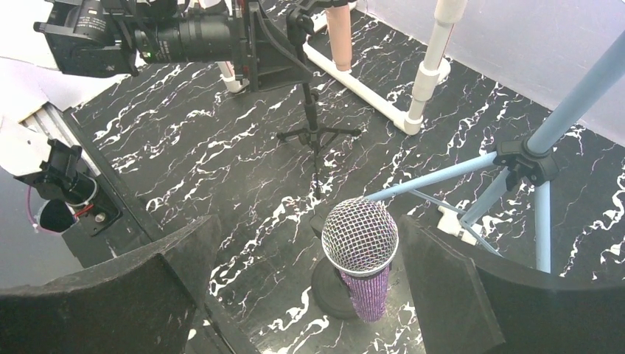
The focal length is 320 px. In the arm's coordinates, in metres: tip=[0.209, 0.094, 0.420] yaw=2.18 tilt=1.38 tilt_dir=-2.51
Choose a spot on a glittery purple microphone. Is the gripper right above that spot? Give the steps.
Glittery purple microphone: pixel (359, 232)
Where the gripper would land: (336, 314)
Offset right in the image ~ 0.026 m
Offset up in the image ~ 0.009 m
Image right, in the arm's axes = (cos(yaw), sin(yaw)) = (cos(2.18), sin(2.18)) = (-0.572, 0.820)
Image up, in the arm's axes = (-sin(yaw), cos(yaw)) = (-0.820, -0.572)
Move = offset right * image right + offset up * image up = 0.026 * (-0.572, 0.820) + 0.009 * (-0.820, -0.572) = (-0.022, 0.016) m
Goal = tip + move = (0.209, 0.094) + (-0.022, 0.016) = (0.187, 0.110) m
Distance to move = sqrt((-0.022)**2 + 0.016**2) = 0.027 m
Lined up (within 0.02 m)? 0.027 >= 0.02, so no
